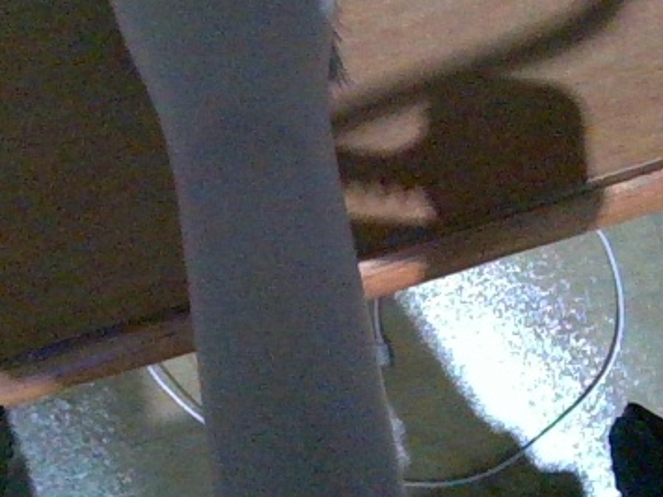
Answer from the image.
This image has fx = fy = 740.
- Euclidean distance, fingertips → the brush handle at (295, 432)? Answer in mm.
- 12 millimetres
